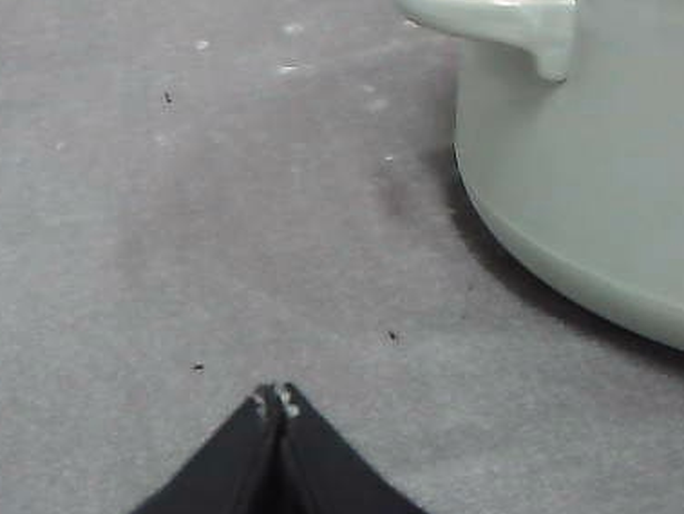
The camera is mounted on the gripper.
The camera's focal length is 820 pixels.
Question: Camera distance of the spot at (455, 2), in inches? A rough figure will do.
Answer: 10 inches.

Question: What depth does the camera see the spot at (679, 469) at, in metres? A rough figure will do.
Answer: 0.25 metres.

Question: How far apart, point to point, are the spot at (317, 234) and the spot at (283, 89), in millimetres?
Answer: 160 millimetres.

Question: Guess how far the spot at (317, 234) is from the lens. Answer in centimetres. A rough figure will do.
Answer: 37 centimetres.

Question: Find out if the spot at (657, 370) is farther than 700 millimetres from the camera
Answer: Nope.

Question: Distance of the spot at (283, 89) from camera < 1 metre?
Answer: Yep.

